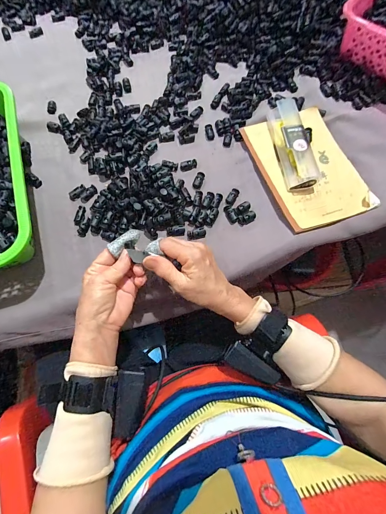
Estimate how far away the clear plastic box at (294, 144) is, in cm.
43.1
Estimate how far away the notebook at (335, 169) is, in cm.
43.3
